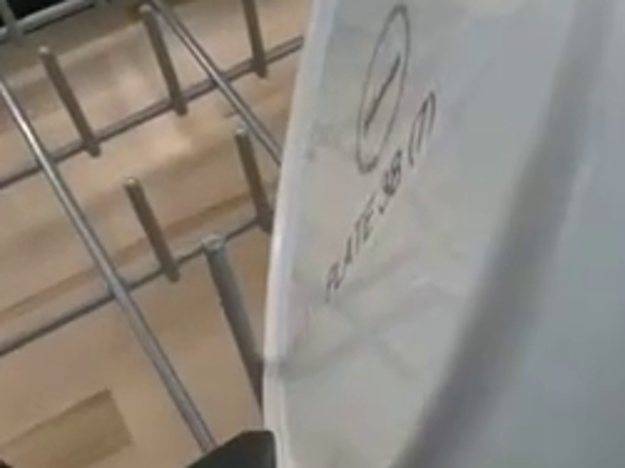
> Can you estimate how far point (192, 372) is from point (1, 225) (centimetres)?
10.2 centimetres
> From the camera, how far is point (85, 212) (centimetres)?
Somewhere near 31.4 centimetres.
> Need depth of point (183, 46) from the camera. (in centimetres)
That's 35.7 centimetres.
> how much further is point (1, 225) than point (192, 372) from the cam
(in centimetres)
My estimate is 4.6 centimetres.
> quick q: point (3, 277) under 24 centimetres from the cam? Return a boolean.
False
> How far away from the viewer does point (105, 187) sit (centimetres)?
Estimated at 31.9 centimetres.
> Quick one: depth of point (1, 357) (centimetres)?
28.3 centimetres or so.
